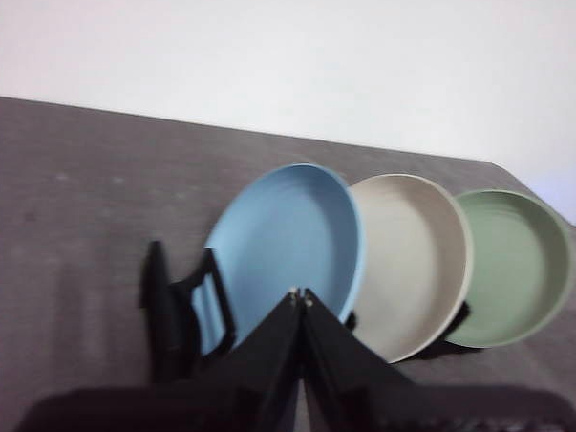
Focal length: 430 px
Operator: Give me the depth of point (258,399). In centimeters, please.
Robot: 7.1 centimetres.
Operator: I'd like to know how much farther the blue plate near (285,239) is than point (316,299) from where the camera is. In centimeters, please.
Robot: 30.6 centimetres.
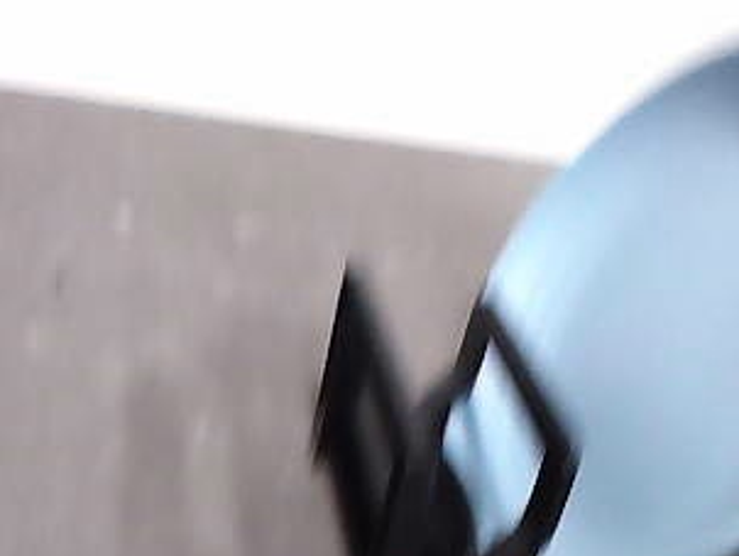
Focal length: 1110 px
Operator: Give me the depth of the blue plate near (720,312). In centimeters, please.
Robot: 38.1 centimetres.
Operator: I'd like to know how much farther point (74,94) is than point (737,116) from where the camera is. In centimeters, please.
Robot: 36.9 centimetres.
